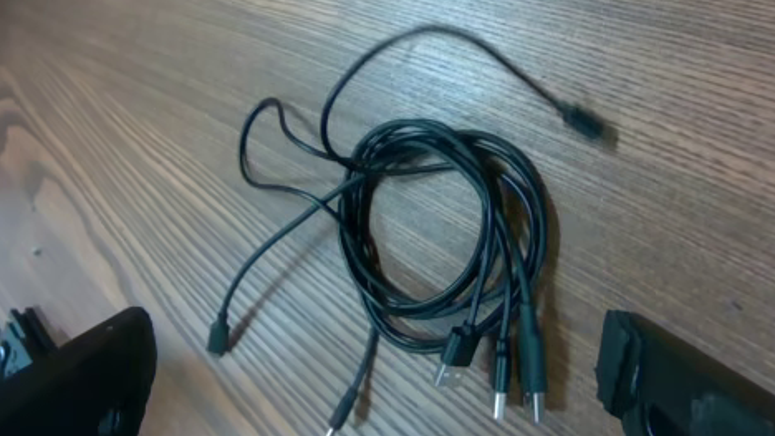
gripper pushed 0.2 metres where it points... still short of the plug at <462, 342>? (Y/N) N
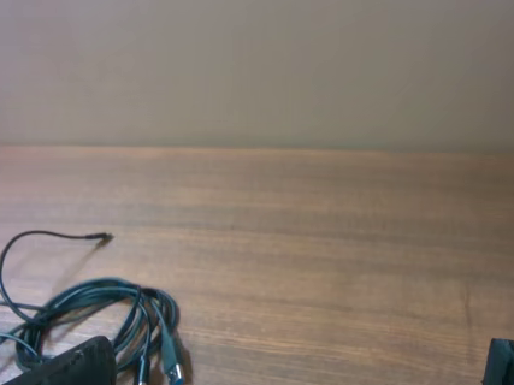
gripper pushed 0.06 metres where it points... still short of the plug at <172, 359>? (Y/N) Y
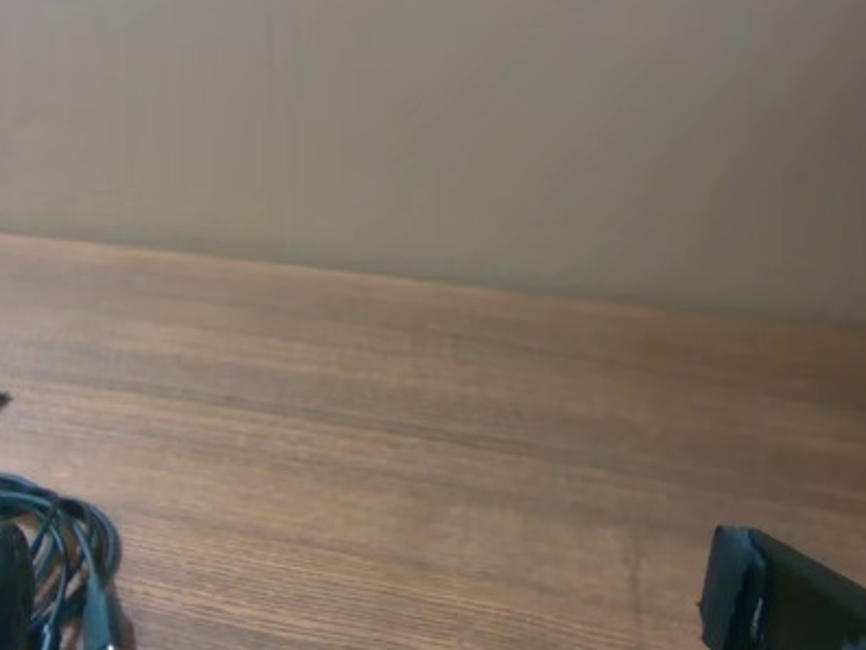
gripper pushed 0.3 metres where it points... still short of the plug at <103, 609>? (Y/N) N
